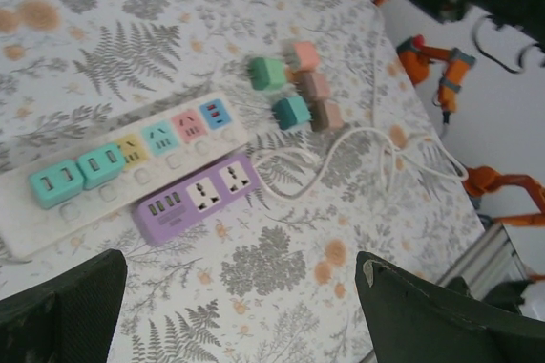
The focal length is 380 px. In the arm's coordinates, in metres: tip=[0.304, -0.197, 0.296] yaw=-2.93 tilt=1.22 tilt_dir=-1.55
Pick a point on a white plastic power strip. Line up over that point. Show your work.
White plastic power strip: pixel (28, 228)
Where the gripper would land: (117, 300)
Gap right in the picture ≈ -0.093 m
Gap up in the picture ≈ 0.059 m
Picture right, in the arm's axes = (cos(yaw), sin(yaw)) = (cos(-2.93), sin(-2.93)) = (-0.978, -0.210)
Picture up, in the arm's axes = (-sin(yaw), cos(yaw)) = (0.210, -0.978)
Move = gap right · picture right + gap up · picture up = -0.093 · (-0.978, -0.210) + 0.059 · (0.210, -0.978) = (0.103, -0.038) m
Target = tip + move = (0.304, -0.197) + (0.103, -0.038) = (0.407, -0.235) m
Length of the move = √(0.103² + (-0.038)²) = 0.110 m
Already lined up (within 0.02 m)? 0.110 ≥ 0.02, so no
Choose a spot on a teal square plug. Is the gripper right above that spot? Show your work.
Teal square plug: pixel (100, 164)
Where the gripper would land: (117, 300)
Gap right in the picture ≈ -0.040 m
Gap up in the picture ≈ 0.115 m
Picture right, in the arm's axes = (cos(yaw), sin(yaw)) = (cos(-2.93), sin(-2.93)) = (-0.978, -0.210)
Picture up, in the arm's axes = (-sin(yaw), cos(yaw)) = (0.210, -0.978)
Move = gap right · picture right + gap up · picture up = -0.040 · (-0.978, -0.210) + 0.115 · (0.210, -0.978) = (0.063, -0.104) m
Target = tip + move = (0.304, -0.197) + (0.063, -0.104) = (0.367, -0.301) m
Length of the move = √(0.063² + (-0.104)²) = 0.122 m
Lined up (within 0.02 m)? 0.122 ≥ 0.02, so no
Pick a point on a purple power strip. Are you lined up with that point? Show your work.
Purple power strip: pixel (183, 204)
Where the gripper would land: (117, 300)
Gap right in the picture ≈ 0.056 m
Gap up in the picture ≈ 0.106 m
Picture right, in the arm's axes = (cos(yaw), sin(yaw)) = (cos(-2.93), sin(-2.93)) = (-0.978, -0.210)
Picture up, in the arm's axes = (-sin(yaw), cos(yaw)) = (0.210, -0.978)
Move = gap right · picture right + gap up · picture up = 0.056 · (-0.978, -0.210) + 0.106 · (0.210, -0.978) = (-0.033, -0.115) m
Target = tip + move = (0.304, -0.197) + (-0.033, -0.115) = (0.271, -0.312) m
Length of the move = √((-0.033)² + (-0.115)²) = 0.120 m
Lined up (within 0.02 m)? 0.120 ≥ 0.02, so no
